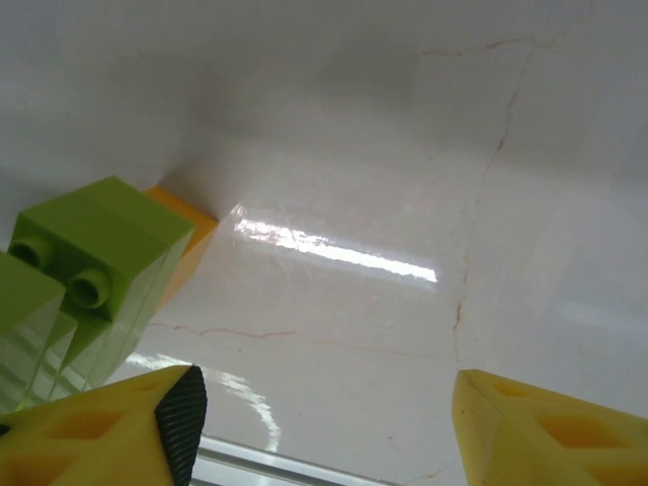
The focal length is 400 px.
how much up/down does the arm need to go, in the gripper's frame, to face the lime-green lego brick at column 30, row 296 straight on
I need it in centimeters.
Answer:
up by 2.7 cm
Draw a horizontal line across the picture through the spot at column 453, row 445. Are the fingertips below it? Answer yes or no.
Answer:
no
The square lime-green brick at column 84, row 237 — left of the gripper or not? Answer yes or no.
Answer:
yes
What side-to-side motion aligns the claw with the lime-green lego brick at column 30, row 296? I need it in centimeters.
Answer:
left by 6.0 cm
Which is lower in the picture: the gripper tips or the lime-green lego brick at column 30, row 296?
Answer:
the gripper tips
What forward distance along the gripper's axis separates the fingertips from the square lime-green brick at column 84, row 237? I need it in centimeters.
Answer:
2.1 cm
